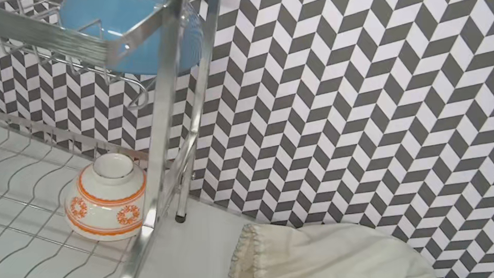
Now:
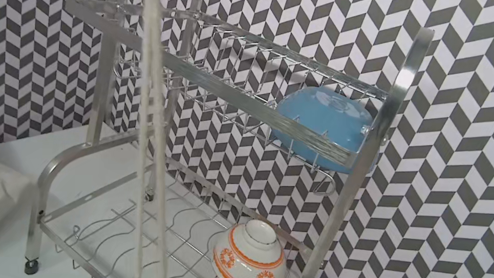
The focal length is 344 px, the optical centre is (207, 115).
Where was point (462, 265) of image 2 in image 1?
[321, 134]
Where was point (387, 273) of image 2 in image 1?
[260, 161]
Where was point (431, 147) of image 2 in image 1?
[276, 22]
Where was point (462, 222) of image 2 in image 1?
[315, 93]
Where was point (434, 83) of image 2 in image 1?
out of view
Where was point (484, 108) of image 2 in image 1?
out of view
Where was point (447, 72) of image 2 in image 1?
out of view
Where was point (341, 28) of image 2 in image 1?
out of view
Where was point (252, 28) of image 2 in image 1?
out of view
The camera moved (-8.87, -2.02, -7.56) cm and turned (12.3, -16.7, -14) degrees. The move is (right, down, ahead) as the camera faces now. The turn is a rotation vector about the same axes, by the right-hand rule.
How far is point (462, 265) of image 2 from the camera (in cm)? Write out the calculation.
In image 1: (321, 134)
Lens distortion: small, but non-square pixels can throw off triangulation
Depth ≈ 46.4 cm
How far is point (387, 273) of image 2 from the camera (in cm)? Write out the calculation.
In image 1: (260, 161)
Lens distortion: small, but non-square pixels can throw off triangulation
Depth ≈ 52.1 cm
